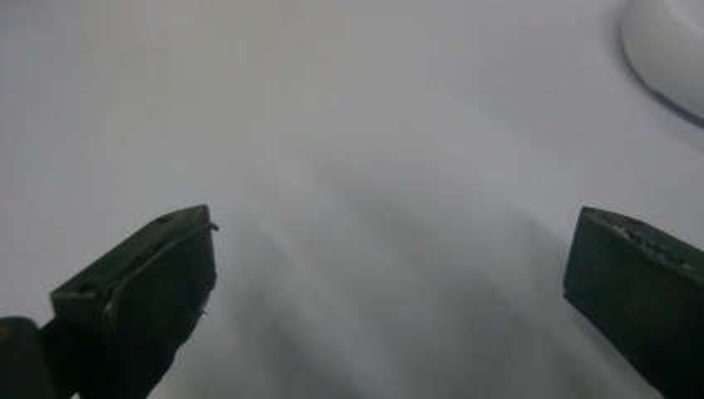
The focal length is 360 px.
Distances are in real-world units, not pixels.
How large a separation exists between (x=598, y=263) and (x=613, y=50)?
0.148 metres

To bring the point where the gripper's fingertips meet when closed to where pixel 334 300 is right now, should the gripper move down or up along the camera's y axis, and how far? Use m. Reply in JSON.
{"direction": "down", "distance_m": 0.026}

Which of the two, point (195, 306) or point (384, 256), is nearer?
point (195, 306)

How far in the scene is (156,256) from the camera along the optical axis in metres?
0.066

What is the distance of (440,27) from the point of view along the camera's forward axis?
0.628ft

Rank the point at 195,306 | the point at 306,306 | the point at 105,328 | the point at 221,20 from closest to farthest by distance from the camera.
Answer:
the point at 105,328, the point at 195,306, the point at 306,306, the point at 221,20

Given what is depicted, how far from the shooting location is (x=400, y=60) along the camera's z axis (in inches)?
7.03

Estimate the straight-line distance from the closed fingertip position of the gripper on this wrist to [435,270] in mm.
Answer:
27

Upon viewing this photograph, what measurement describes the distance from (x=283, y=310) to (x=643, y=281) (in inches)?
3.67

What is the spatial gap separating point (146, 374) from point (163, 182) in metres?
0.101

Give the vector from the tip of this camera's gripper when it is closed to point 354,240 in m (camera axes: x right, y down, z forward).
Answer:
(-0.008, 0.008, 0.015)

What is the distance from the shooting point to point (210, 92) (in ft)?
0.570

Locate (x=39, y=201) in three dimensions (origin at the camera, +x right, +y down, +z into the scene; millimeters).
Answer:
(-126, 1, 144)

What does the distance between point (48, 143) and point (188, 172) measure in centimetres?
7.2

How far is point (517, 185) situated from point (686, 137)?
7.5cm

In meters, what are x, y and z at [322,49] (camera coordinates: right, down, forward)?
(-0.015, -0.078, 0.187)

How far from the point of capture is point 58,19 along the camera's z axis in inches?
8.49

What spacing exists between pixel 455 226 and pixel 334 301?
0.050 meters

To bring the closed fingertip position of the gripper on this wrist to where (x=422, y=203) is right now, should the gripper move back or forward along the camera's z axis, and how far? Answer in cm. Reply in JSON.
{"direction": "forward", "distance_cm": 2.2}

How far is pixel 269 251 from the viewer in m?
0.127

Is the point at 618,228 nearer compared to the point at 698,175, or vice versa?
the point at 618,228

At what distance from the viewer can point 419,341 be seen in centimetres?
10.8

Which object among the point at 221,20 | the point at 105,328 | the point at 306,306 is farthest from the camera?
the point at 221,20

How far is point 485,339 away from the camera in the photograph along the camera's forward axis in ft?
0.353

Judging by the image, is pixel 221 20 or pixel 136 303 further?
pixel 221 20

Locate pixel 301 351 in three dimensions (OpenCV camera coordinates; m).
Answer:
(-0.015, 0.046, 0.109)

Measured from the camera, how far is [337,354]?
0.354 ft
